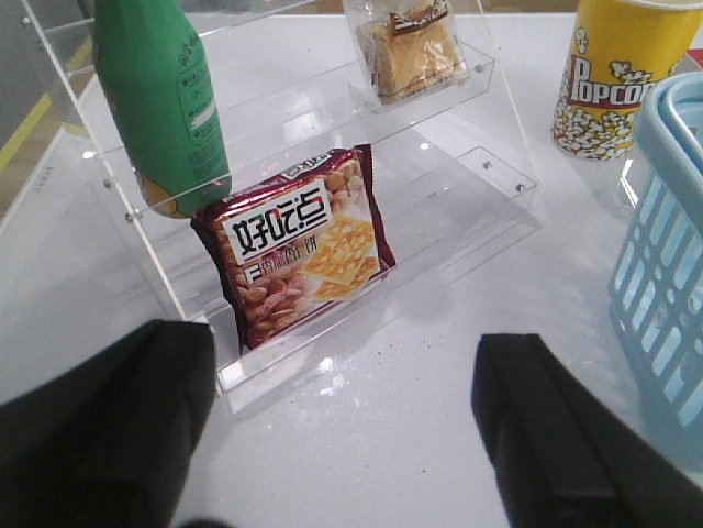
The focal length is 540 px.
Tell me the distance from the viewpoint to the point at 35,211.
21.6 in
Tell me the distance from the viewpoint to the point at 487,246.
20.1 in
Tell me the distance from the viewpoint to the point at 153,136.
13.5 in
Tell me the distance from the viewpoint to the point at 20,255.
20.0 in
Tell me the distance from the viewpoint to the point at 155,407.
3.3 in
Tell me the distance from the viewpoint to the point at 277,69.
29.3 in
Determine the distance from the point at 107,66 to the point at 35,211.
11.8 in
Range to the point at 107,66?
12.4 in
